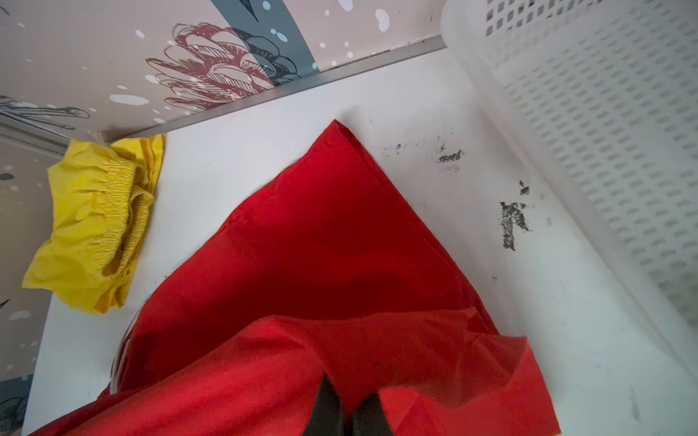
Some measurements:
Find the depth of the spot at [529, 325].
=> 9.0 inches
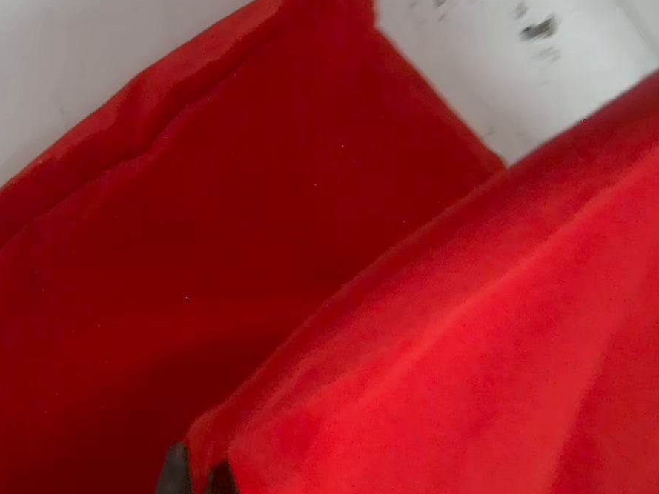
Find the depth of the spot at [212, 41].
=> 7.7 inches
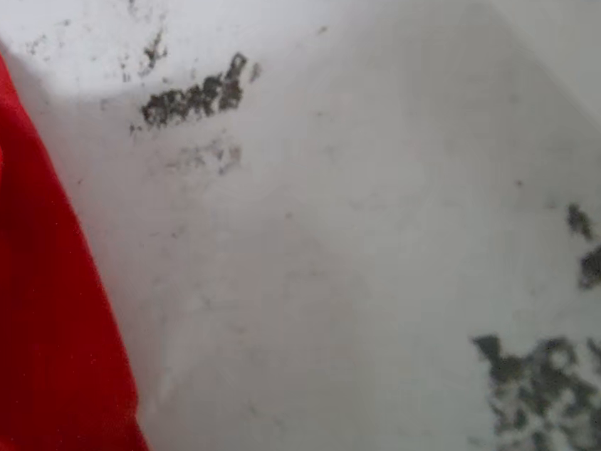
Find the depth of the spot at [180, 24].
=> 4.2 inches
